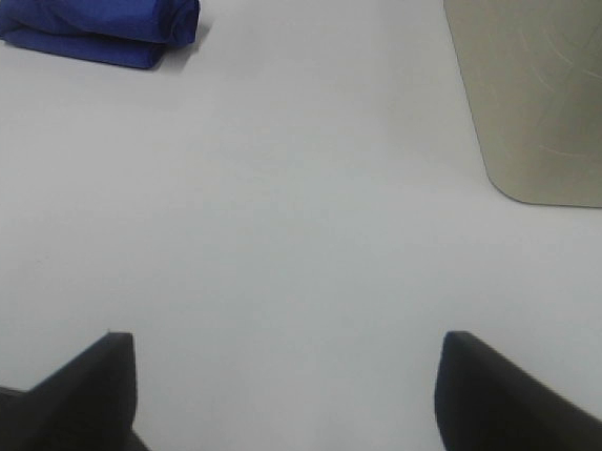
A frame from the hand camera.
<question>In which direction and by how much should the end effector translate sideways to align with the towel @ column 98, row 26? [inches] Just the number. Positive means right.</question>
<answer>-6</answer>
<question>After going 30 in forward, am I still short of the towel @ column 98, row 26? Yes or no?</question>
<answer>No.</answer>
